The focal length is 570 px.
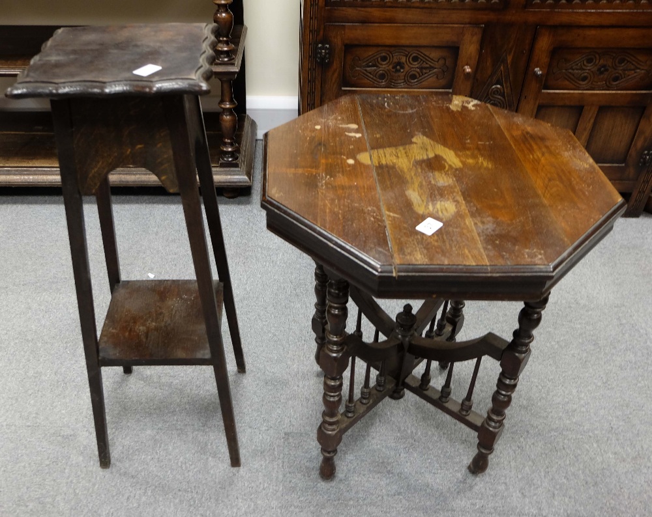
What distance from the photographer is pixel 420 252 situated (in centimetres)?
109

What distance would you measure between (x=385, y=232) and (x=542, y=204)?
1.23ft

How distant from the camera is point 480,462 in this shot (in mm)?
1575

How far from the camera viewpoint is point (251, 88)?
3.07 metres

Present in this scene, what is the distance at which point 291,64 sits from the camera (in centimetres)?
298

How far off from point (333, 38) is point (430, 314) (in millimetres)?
1161

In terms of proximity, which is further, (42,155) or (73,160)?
(42,155)

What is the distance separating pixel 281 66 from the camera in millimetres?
2982

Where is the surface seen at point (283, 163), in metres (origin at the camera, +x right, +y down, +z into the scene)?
(-0.10, -0.23, 1.35)

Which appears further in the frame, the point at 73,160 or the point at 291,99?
the point at 291,99

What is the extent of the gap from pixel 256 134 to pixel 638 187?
6.35ft

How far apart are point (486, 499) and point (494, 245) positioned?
0.82 meters

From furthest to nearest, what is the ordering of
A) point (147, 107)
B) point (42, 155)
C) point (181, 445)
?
point (42, 155), point (181, 445), point (147, 107)

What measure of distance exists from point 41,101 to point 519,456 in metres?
3.02

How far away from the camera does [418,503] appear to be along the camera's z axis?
1.54 m

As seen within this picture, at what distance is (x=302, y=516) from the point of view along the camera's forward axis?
1.50 metres

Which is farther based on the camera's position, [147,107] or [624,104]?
[624,104]

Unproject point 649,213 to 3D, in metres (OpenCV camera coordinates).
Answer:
(1.59, -0.22, 2.79)

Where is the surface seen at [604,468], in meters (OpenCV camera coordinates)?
(0.81, 0.61, 1.65)

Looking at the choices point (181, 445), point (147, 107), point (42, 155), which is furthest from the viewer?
point (42, 155)

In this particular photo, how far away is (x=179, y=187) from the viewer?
117cm

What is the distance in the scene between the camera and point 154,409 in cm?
176

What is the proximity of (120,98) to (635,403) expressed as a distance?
5.81 feet
